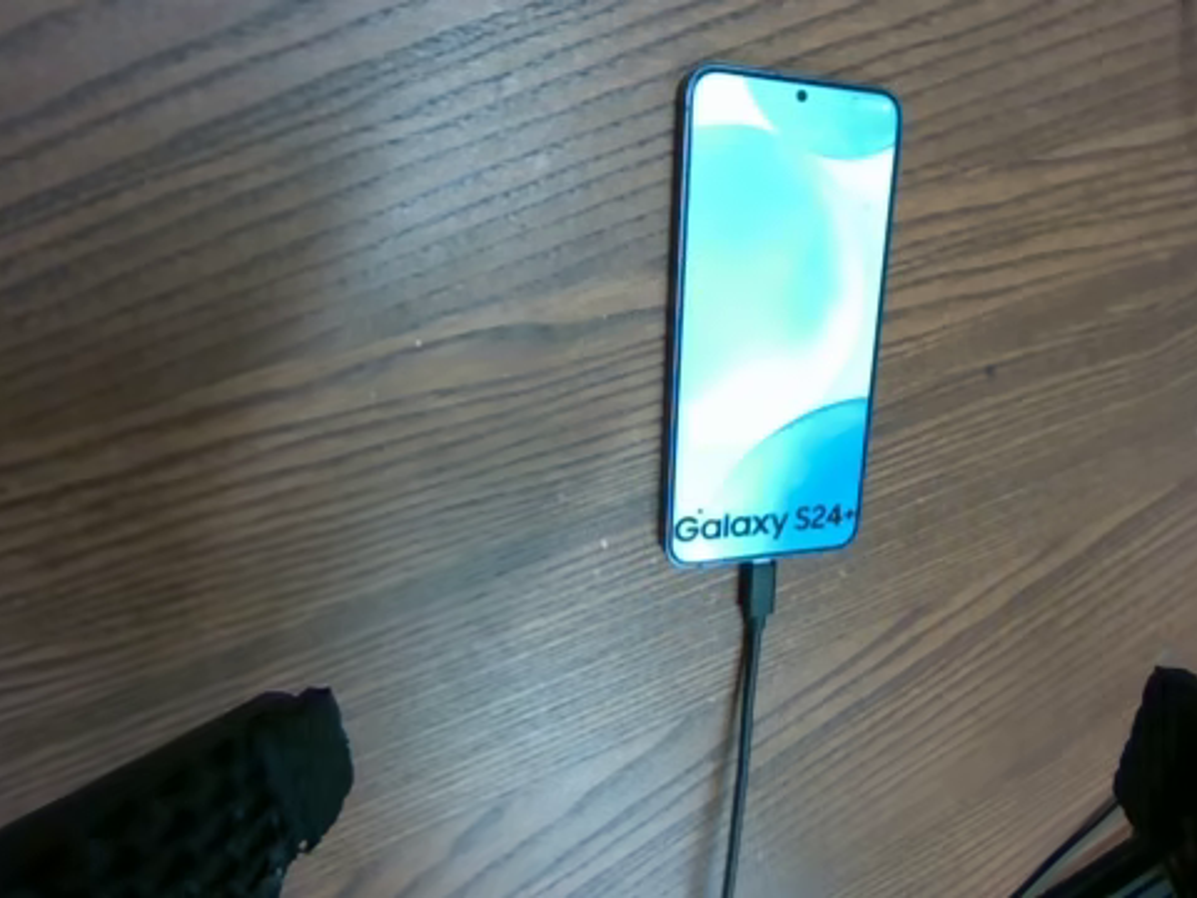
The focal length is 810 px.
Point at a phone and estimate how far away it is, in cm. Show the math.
Pixel: (789, 138)
Edge pixels: (769, 556), (792, 75)
Size in pixels = √((792 − 769)² + (556 − 75)²) = 482 px
True size ≈ 15.7 cm
Depth = focal length × true size / size in pixels = 810 × 15.7 / 482 = 26.4 cm
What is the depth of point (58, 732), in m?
0.220
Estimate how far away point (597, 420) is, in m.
0.258
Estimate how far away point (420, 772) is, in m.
0.266
